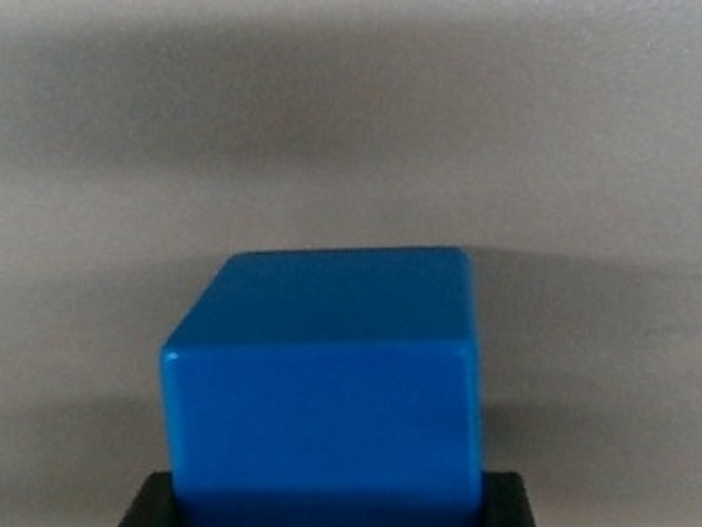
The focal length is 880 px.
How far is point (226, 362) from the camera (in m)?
0.140
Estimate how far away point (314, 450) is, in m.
0.142
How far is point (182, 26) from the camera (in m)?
0.173
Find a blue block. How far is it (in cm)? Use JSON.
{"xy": [323, 421], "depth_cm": 14.1}
